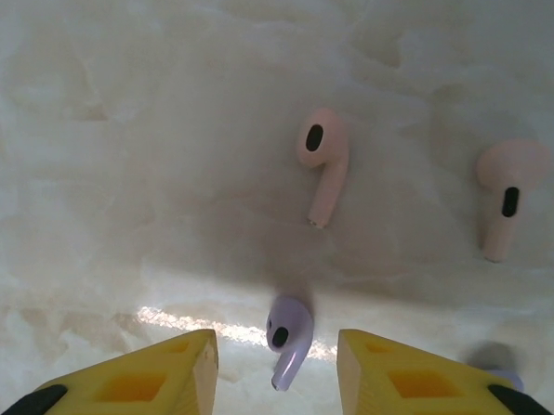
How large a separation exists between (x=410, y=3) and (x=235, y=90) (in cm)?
5.1

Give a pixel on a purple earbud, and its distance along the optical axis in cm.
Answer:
[289,338], 10.0 cm

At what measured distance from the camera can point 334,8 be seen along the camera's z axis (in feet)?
0.318

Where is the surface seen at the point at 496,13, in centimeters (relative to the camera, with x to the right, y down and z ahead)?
(5.6, -4.9, 9.2)

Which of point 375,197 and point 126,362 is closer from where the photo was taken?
point 126,362

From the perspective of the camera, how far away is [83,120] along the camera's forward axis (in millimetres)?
112

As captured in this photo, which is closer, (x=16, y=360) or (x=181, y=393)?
(x=181, y=393)

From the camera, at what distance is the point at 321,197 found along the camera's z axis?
10.4 centimetres

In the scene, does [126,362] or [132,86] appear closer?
[126,362]

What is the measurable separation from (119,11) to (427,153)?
0.316 ft

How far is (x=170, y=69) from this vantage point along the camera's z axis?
0.106 meters

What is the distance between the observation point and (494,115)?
0.097 meters

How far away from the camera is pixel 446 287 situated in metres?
0.107

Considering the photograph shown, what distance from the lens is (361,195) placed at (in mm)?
105

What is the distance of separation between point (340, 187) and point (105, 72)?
0.077 meters

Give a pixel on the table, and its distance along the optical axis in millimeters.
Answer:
(117, 167), 114 millimeters

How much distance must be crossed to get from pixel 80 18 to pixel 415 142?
103 mm

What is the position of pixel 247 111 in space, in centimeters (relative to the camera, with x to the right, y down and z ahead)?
(-0.8, -2.7, 10.5)

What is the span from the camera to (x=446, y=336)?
0.110 m
